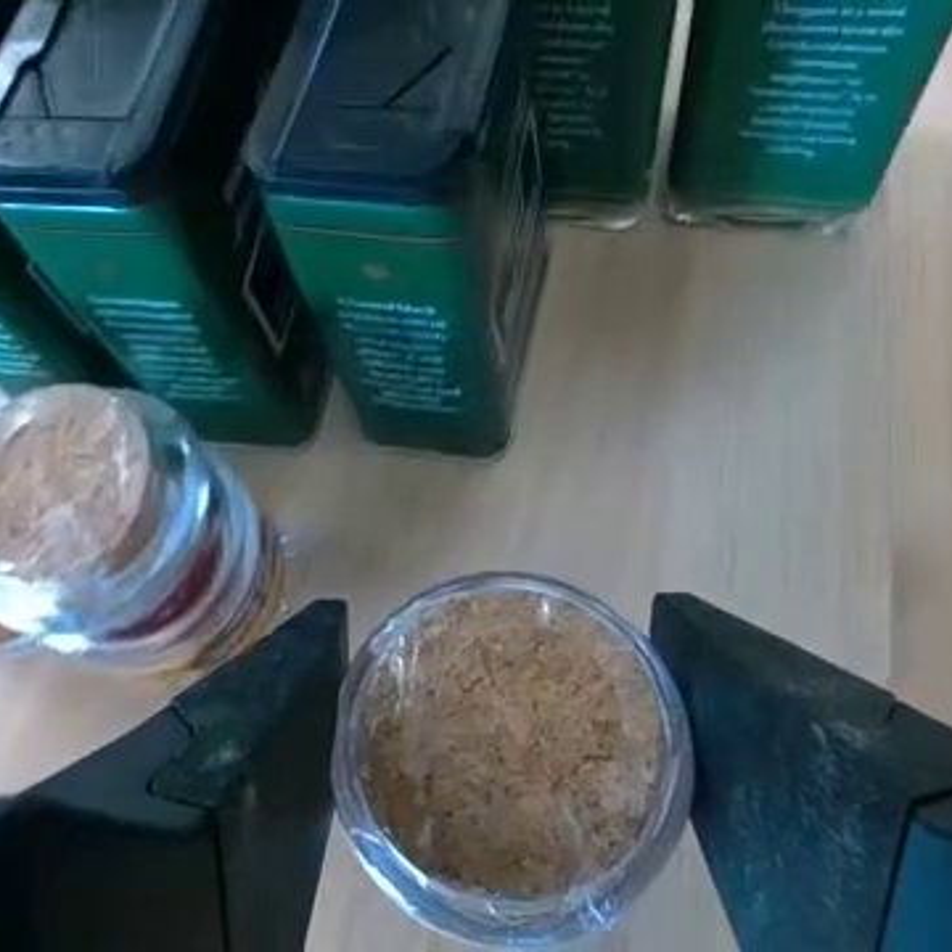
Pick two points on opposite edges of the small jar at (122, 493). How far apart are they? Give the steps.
True size: about 4.3 cm
Edge pixels: (102, 663), (135, 392)
Size in the image = sqrt((135 - 102)^2 + (663 - 392)^2) = 273 px
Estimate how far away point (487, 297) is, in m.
0.132
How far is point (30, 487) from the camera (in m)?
0.120
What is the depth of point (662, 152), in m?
0.195
